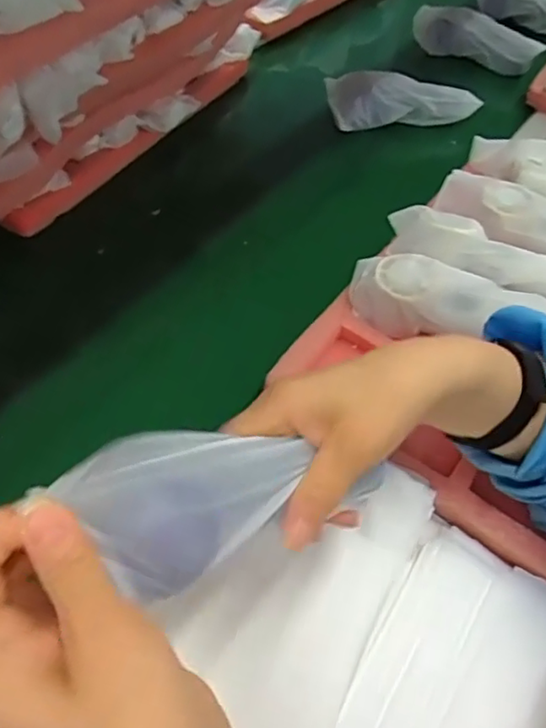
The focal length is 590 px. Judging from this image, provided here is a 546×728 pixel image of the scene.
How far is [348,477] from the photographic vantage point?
0.930ft

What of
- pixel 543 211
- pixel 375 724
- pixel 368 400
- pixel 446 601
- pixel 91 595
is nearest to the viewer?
pixel 91 595

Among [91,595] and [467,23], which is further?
[467,23]

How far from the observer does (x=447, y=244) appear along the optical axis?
1.692 ft

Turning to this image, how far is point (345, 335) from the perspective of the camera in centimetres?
52.0

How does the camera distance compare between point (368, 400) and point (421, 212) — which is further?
point (421, 212)

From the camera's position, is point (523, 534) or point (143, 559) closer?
point (143, 559)

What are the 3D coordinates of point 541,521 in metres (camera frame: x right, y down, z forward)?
(0.189, 0.110, 0.422)

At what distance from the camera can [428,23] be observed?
2.888ft

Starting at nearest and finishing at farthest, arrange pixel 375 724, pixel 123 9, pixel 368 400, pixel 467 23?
pixel 368 400, pixel 375 724, pixel 123 9, pixel 467 23

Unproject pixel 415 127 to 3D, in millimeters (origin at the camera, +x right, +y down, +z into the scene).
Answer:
(193, -321, 773)

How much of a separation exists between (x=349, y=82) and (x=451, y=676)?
2.127 feet

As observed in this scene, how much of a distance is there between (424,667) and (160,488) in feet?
0.714

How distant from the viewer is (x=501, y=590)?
1.288 ft

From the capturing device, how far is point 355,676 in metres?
0.353

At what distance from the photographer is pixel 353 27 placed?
3.360 ft

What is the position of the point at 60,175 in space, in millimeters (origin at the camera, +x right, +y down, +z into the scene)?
(-225, -201, 607)

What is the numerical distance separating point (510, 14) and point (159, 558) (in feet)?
3.644

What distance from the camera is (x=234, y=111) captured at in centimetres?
84.7

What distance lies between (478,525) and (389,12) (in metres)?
1.005

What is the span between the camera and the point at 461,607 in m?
0.384

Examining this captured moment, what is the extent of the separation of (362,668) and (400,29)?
1.122 metres

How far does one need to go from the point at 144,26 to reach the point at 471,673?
628mm
